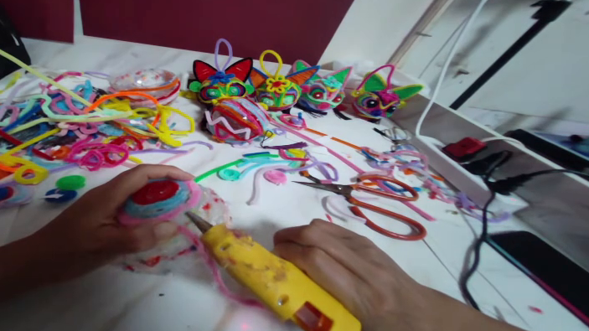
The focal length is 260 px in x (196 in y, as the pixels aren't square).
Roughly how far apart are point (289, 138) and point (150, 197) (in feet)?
1.009

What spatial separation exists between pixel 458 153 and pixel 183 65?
1.680 ft

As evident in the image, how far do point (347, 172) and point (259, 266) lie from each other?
0.283 m

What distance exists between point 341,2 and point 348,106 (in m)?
0.281

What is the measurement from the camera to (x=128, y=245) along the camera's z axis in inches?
5.89

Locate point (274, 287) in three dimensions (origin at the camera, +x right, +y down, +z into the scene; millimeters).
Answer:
(-13, 87, 161)

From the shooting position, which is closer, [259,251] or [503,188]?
[259,251]

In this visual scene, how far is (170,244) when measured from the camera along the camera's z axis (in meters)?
0.174

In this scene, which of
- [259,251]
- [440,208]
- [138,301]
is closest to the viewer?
[259,251]

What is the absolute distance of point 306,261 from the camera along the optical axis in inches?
7.18

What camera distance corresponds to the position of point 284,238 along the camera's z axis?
203 millimetres

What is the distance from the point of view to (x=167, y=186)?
0.193 m

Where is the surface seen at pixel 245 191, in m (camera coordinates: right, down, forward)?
(-0.060, 0.042, 0.323)

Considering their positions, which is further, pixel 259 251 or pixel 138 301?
pixel 138 301

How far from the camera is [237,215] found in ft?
0.966

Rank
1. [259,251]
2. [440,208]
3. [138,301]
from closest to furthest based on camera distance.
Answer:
1. [259,251]
2. [138,301]
3. [440,208]

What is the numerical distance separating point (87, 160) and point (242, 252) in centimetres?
23.0

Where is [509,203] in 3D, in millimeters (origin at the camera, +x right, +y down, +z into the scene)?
(269, 60, 446)

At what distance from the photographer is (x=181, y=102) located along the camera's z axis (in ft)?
1.437

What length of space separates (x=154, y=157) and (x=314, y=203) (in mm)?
215

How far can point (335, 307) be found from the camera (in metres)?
0.172

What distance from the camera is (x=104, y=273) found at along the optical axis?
18.9cm
